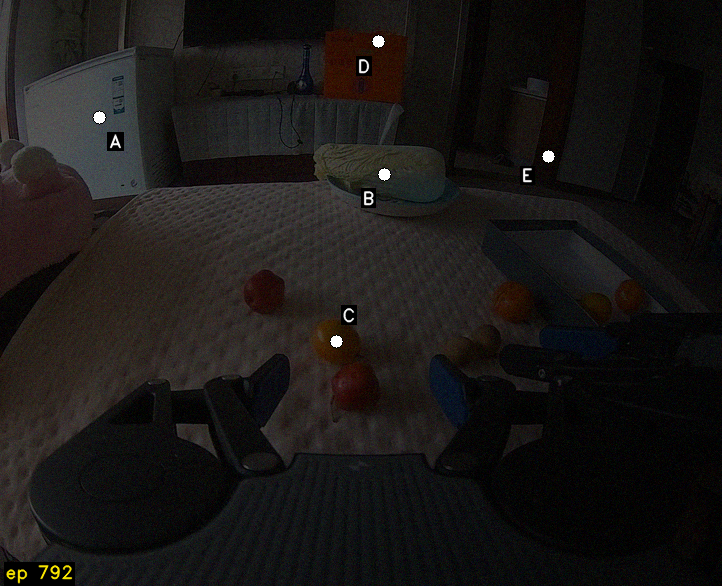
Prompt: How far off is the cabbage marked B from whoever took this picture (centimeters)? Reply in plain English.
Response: Somewhere near 46cm.

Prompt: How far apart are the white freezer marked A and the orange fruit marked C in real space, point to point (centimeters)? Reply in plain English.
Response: Roughly 179cm in a straight line.

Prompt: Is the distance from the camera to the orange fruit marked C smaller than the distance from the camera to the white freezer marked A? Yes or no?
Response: Yes

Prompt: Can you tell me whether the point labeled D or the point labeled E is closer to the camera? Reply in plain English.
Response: The point labeled D, I think.

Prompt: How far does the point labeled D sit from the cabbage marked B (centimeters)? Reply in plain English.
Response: Best guess: 137cm.

